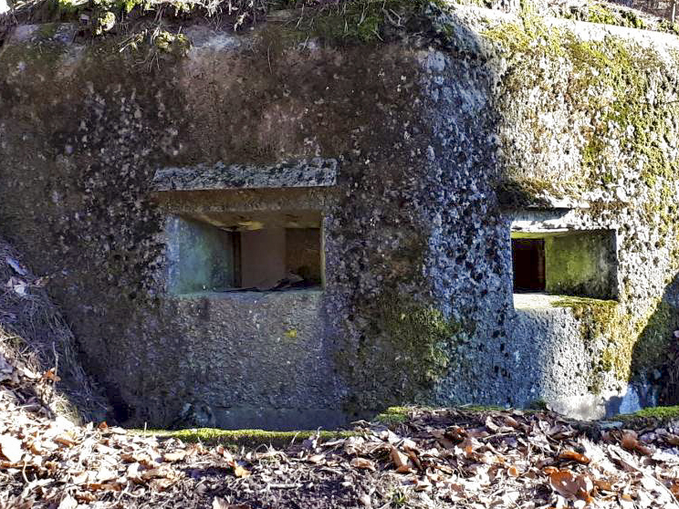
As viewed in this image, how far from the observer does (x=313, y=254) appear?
5.98m

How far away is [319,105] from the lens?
5.13 meters

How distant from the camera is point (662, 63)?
5.90 meters

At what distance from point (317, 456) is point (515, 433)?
33.8 inches

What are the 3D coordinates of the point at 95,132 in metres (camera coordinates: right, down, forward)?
(-1.29, -0.65, 5.41)

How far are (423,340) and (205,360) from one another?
3.64 feet

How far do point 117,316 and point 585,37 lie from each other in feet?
9.73

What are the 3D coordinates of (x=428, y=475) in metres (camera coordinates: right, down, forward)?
(0.35, 0.86, 3.99)

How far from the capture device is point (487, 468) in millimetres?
4055

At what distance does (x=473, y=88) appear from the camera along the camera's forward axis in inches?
201

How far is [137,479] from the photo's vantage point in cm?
396

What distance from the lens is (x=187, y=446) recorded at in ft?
14.3

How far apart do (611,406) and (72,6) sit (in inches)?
143

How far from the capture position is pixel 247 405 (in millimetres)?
5158

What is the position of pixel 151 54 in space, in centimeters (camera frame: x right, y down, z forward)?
(-99, -105, 532)

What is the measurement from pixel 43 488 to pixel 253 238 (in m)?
2.47

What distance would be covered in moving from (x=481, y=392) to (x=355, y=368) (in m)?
0.64

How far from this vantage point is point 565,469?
4.03 metres
